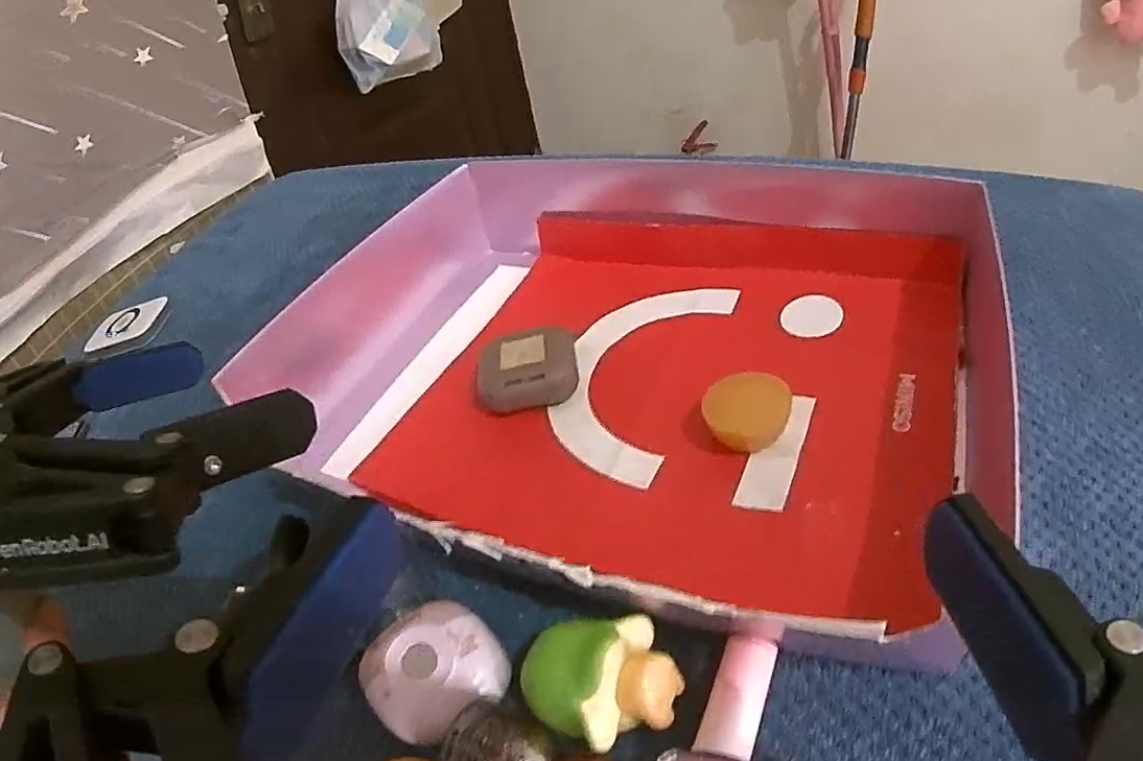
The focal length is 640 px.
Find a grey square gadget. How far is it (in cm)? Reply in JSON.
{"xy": [527, 374], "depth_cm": 29.7}
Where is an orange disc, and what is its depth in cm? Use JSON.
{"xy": [746, 413], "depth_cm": 26.2}
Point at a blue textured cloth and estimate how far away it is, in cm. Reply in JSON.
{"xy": [1127, 429], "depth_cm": 23.3}
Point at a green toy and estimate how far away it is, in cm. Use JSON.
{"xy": [584, 680], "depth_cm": 16.3}
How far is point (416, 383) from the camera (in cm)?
33.1
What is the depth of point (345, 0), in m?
0.914
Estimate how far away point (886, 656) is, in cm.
16.6
